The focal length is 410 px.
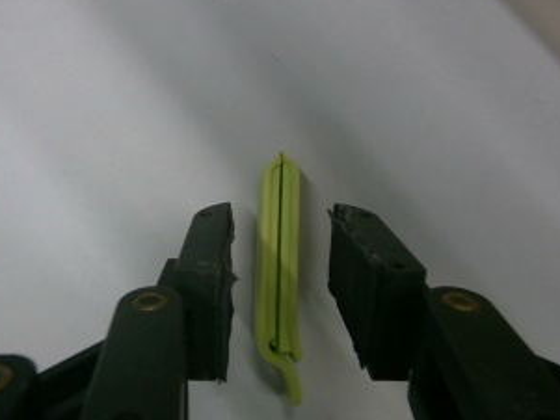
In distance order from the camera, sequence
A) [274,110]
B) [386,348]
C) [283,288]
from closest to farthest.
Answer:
[386,348] < [283,288] < [274,110]

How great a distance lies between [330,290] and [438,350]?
5.7 cm

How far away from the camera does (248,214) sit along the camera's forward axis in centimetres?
12.2

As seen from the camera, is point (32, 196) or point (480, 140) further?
point (480, 140)

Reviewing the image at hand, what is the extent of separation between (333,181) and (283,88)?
34 mm

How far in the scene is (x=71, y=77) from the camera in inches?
4.79

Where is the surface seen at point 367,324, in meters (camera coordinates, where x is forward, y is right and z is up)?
(0.077, 0.016, -0.022)

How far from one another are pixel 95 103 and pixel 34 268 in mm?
53

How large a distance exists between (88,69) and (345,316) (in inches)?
4.17

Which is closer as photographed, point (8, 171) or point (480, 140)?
point (8, 171)

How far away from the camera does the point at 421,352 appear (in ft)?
0.232

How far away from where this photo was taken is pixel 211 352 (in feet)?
0.236

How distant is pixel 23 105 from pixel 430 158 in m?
0.129

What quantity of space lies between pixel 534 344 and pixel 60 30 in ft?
0.582

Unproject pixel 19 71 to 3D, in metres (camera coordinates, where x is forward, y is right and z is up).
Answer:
(0.120, -0.081, 0.043)

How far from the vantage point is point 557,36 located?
149 millimetres

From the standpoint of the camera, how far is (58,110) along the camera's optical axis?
0.119 meters

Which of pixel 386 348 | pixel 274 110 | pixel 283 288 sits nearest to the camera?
pixel 386 348

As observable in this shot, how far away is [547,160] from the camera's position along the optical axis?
0.460ft

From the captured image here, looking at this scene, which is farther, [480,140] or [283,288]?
[480,140]

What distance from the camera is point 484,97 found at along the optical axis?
141mm

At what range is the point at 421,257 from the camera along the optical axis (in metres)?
0.128

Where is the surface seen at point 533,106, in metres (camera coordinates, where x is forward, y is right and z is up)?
(0.143, 0.085, 0.035)
